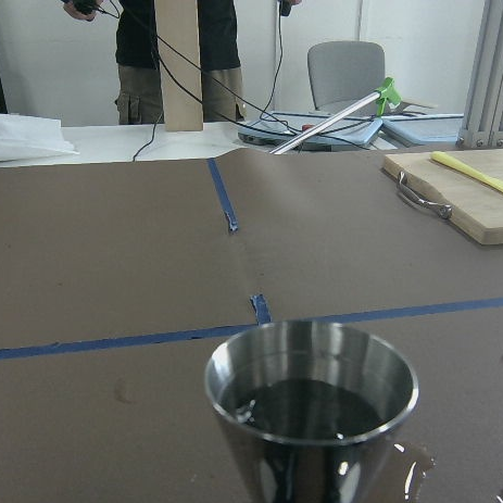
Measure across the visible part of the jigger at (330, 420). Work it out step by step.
Actual size: about 6.2 cm
Endpoints: (218, 420), (403, 420)
Size in pixels = 403 - 218 = 185 px
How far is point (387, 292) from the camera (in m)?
0.379
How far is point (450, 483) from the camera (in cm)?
23.1
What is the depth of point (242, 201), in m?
0.542
